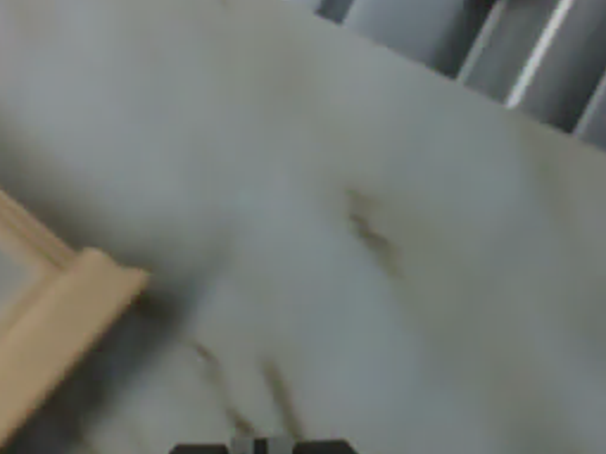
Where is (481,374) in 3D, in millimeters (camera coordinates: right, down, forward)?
(56, 46, 343)

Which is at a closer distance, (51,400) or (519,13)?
(519,13)

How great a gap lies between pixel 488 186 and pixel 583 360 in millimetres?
62

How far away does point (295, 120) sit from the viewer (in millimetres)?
335

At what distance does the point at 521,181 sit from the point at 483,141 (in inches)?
0.68

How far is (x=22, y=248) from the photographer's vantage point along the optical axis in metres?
0.339

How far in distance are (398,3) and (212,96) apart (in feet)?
0.212

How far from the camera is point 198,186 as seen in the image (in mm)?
339

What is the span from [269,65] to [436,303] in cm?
9.1

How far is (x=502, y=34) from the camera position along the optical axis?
330 mm

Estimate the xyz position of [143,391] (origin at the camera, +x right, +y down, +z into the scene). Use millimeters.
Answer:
(-52, 53, 350)

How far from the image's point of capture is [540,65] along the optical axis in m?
0.331

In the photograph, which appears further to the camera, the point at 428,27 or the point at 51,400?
the point at 51,400

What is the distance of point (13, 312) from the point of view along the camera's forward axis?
1.133ft

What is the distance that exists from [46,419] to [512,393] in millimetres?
150

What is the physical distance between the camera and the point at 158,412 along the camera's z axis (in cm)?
35.1

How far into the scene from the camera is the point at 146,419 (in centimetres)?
35.2

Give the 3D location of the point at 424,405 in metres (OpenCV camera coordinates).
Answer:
(0.038, 0.056, 0.346)

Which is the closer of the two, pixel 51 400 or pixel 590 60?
pixel 590 60

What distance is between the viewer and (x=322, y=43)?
331 millimetres

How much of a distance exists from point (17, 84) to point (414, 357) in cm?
15.3
